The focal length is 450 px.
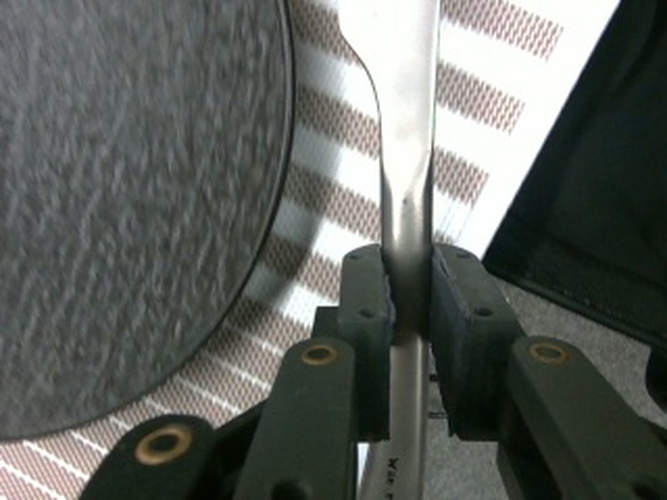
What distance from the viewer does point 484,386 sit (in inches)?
2.98

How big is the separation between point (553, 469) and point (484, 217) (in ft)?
0.29

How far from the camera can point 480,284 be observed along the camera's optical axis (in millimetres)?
84

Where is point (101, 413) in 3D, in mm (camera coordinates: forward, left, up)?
(145, 71, -51)

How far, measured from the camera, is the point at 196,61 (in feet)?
0.42

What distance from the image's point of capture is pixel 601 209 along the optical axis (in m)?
0.23

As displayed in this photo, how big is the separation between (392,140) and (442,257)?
1.05 inches

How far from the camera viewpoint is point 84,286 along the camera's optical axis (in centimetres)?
14.7

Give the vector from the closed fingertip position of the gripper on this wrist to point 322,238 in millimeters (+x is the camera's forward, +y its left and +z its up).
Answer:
(32, 22, 11)

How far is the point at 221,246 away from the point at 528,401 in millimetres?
93

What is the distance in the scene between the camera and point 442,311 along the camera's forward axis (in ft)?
0.29

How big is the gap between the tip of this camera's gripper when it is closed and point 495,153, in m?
0.05

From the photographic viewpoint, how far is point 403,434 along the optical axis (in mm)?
100

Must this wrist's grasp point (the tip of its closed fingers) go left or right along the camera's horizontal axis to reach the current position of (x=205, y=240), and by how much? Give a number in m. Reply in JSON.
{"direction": "left", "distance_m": 0.055}

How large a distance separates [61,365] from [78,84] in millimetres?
86

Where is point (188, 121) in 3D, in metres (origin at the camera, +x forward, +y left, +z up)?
(0.133, 0.041, 0.037)

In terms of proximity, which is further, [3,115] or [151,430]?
[3,115]

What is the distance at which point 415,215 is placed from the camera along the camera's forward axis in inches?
3.71

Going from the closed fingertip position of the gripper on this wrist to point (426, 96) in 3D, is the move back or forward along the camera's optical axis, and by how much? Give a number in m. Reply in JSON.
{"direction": "back", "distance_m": 0.024}

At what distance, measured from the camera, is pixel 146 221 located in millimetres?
140

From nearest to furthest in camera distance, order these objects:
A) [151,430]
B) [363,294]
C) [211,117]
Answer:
[151,430], [363,294], [211,117]

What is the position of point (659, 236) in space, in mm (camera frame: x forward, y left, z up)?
(227, -174, 7)

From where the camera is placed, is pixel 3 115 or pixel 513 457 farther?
pixel 3 115

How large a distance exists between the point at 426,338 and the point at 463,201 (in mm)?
52

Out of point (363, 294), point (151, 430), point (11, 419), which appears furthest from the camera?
point (11, 419)

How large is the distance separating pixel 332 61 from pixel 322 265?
63mm

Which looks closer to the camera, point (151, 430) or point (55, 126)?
point (151, 430)
